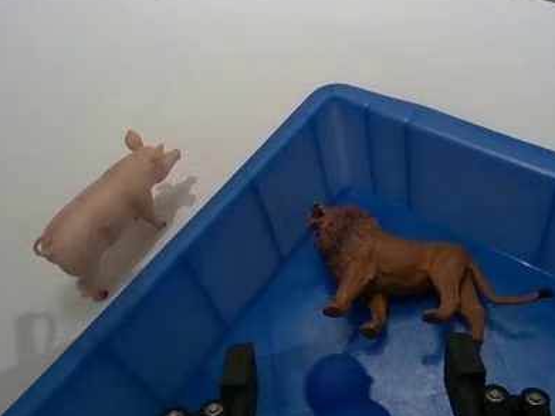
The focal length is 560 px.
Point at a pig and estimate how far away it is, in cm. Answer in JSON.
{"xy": [75, 239], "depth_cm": 28.5}
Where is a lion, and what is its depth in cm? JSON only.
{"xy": [372, 263], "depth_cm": 26.9}
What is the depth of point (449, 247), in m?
0.28
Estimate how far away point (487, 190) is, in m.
0.27
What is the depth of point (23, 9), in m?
0.51
